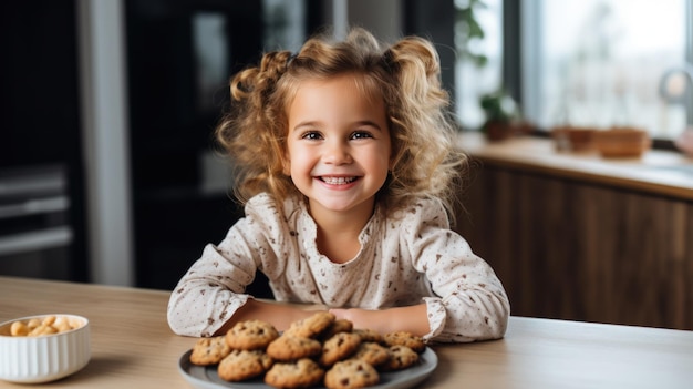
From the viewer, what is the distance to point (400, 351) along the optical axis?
1.00m

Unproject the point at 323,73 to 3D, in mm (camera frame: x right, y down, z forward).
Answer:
(-36, -194, 1397)

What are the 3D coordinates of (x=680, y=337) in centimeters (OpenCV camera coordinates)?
(44, 19, 114)

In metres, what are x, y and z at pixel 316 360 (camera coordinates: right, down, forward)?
(-0.03, 0.18, 0.97)

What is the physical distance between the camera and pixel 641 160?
3.21m

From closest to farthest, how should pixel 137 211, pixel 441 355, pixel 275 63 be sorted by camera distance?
1. pixel 441 355
2. pixel 275 63
3. pixel 137 211

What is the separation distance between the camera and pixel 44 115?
2.99 metres

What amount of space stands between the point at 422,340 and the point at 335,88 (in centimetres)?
46

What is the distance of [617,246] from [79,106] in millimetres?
1901

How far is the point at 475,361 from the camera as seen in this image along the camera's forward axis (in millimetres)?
1066

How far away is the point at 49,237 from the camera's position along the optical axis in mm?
3049

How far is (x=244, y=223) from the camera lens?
146 centimetres

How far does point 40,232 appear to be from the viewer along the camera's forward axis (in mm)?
3023

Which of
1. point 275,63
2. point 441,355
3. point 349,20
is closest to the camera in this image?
point 441,355

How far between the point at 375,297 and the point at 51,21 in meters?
1.97

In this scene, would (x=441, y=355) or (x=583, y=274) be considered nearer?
(x=441, y=355)

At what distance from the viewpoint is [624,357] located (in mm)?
1051

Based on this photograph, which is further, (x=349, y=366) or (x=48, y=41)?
(x=48, y=41)

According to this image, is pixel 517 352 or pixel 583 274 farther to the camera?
pixel 583 274

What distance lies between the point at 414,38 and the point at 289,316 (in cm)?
55

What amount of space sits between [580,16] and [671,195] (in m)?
1.83

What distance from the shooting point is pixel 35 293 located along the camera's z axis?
4.76 ft

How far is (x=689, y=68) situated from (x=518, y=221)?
0.91 meters
